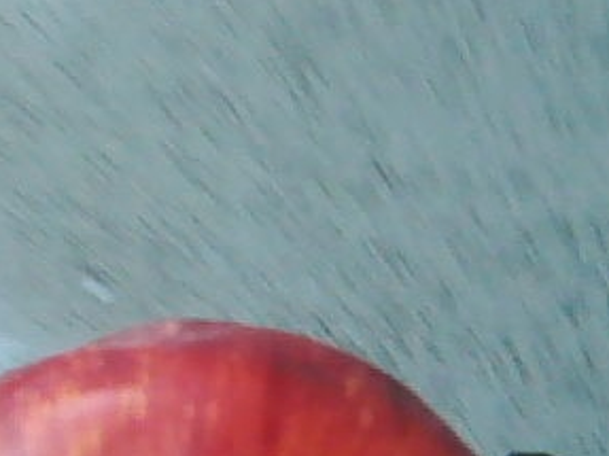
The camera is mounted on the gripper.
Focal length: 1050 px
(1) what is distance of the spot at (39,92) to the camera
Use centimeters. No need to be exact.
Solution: I'd say 32 centimeters.
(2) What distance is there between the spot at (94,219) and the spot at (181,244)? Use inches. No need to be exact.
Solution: That's roughly 1 inch.
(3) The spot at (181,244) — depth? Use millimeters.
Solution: Approximately 297 millimeters.
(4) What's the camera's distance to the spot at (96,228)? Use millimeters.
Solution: It's 301 millimeters away.
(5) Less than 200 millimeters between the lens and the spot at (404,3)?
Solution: no
